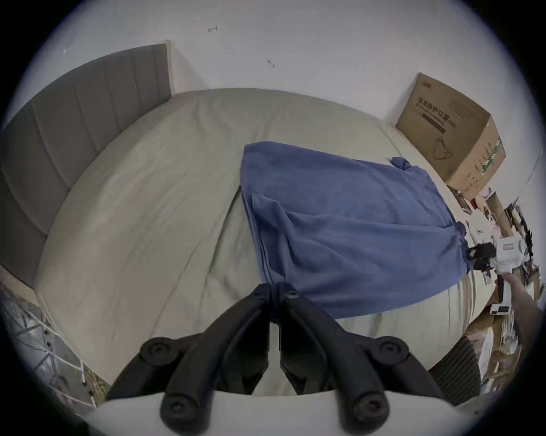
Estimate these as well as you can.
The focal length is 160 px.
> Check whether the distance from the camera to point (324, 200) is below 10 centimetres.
No.
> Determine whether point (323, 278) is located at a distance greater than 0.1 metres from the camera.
Yes.
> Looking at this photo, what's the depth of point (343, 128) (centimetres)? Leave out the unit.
48.5
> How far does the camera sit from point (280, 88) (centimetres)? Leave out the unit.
72.3
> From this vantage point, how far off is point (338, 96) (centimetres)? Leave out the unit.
73.7
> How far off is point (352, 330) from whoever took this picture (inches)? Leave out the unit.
6.0
